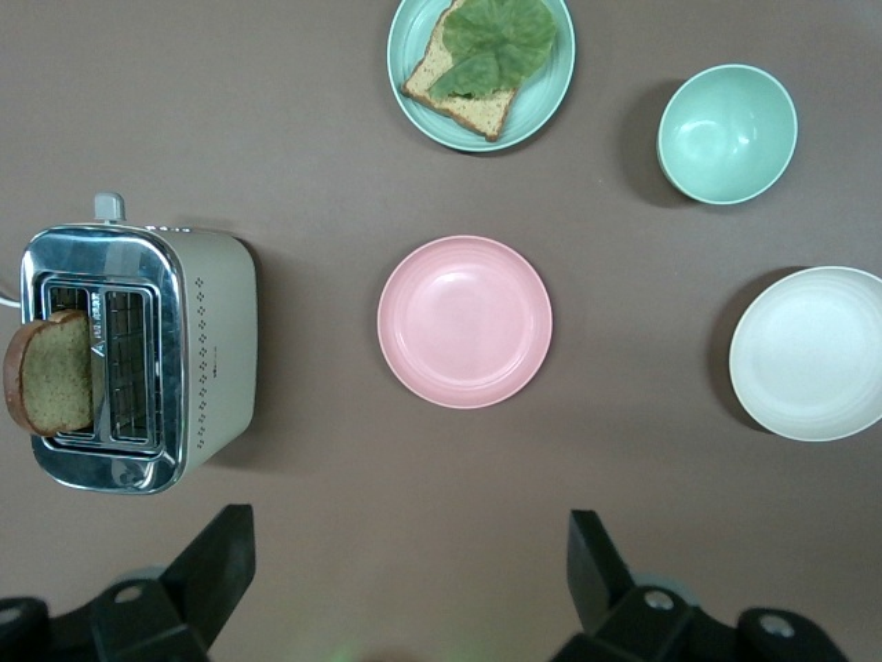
- the beige plate located at (811, 353) distance from viewpoint (m): 0.598
- the pale pink plate located at (465, 322) width, estimated (m): 0.202
- true distance the pale pink plate located at (465, 322) to the beige plate located at (811, 353) (m): 0.393
